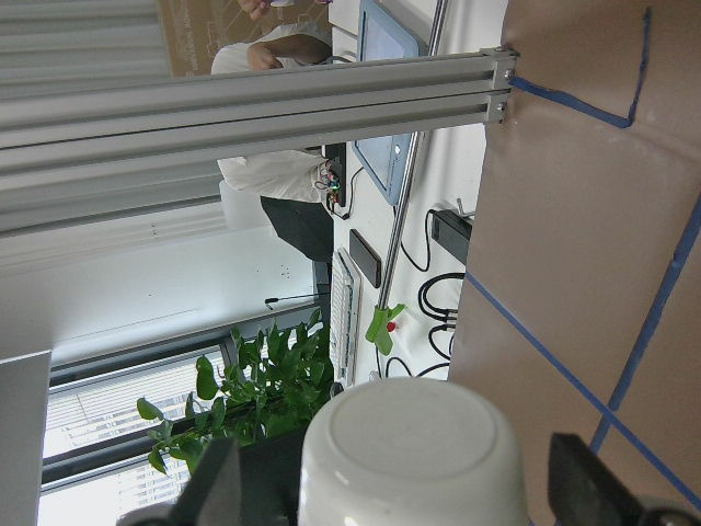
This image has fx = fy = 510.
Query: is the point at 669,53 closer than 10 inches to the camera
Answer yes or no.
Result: No.
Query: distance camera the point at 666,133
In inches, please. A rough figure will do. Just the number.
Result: 14
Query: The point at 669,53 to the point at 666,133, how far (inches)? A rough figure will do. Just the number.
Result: 2
